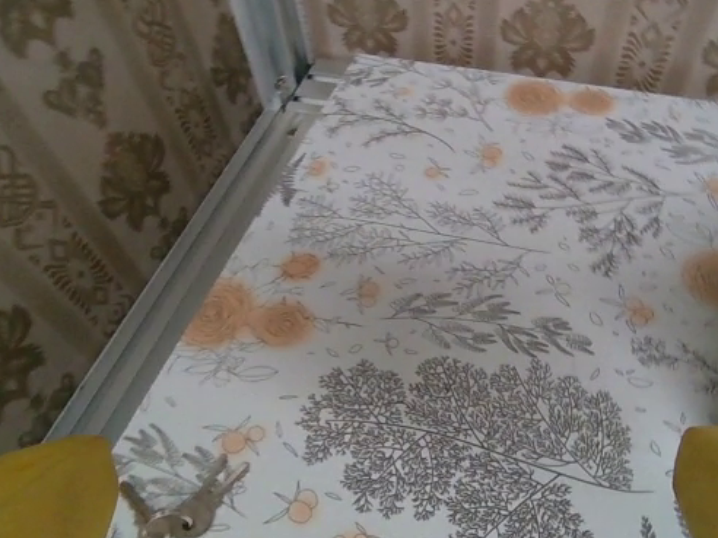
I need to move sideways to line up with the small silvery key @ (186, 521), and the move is 3.6 inches to the left.
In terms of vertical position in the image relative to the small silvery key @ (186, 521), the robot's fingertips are further up.
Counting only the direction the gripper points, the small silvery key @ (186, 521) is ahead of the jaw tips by 4.2 inches.
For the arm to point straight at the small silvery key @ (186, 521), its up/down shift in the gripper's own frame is 6.0 inches down.
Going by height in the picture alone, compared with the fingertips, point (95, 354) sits higher.
